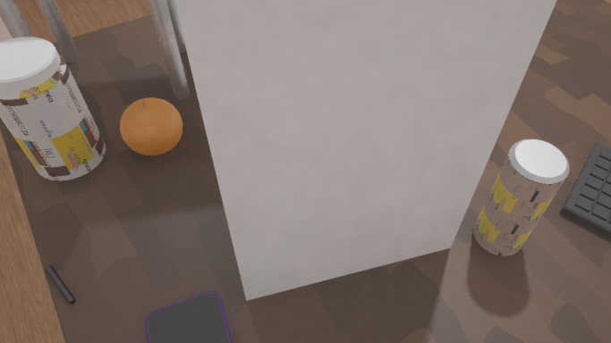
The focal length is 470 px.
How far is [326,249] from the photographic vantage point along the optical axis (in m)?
0.44

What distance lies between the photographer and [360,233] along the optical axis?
1.413 feet

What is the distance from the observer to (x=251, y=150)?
0.31 metres

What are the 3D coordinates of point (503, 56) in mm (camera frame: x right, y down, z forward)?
(131, -76, 302)

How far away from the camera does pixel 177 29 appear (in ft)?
2.28

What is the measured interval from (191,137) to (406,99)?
37.0 centimetres

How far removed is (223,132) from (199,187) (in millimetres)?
282

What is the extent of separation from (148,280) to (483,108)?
1.180 feet

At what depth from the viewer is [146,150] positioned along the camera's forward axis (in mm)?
561

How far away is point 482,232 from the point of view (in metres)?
0.49

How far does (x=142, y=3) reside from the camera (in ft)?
8.29

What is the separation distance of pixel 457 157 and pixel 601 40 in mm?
560

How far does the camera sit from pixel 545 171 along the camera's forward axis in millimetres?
399

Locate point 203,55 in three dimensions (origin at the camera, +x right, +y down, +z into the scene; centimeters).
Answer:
(-5.3, -6.0, 24.7)

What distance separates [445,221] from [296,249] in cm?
15.0

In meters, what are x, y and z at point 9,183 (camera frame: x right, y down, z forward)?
(-1.055, 0.041, 1.765)

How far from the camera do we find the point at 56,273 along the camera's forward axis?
491mm
